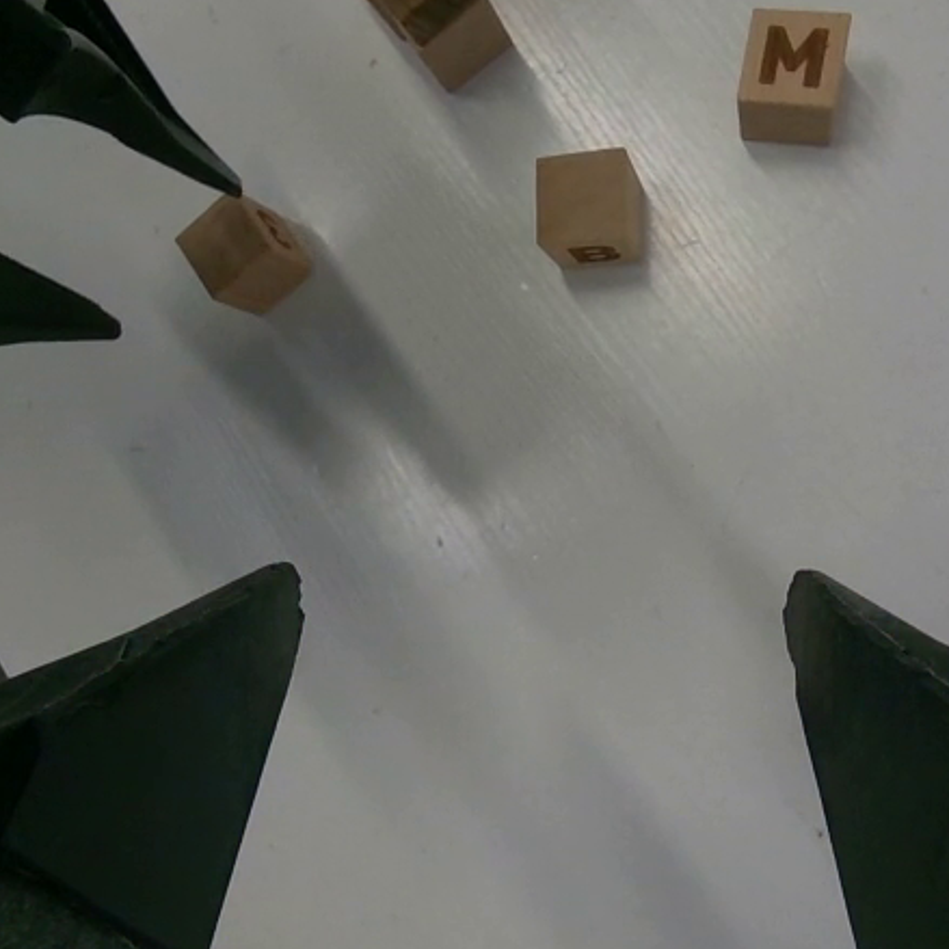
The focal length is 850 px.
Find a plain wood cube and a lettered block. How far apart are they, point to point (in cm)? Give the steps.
Plain wood cube: pixel (589, 195), depth ≈ 27.1 cm
Lettered block: pixel (796, 48), depth ≈ 25.6 cm
Offset across the image ≈ 7.4 cm
Depth offset = 27.1 − 25.6 = 1.5 cm
Distance = √(offset across the image² + depth offset²) = √(7.4² + 1.5²) = 7.6 cm
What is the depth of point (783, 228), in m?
0.28
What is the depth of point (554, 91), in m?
0.30
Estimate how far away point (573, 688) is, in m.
0.30
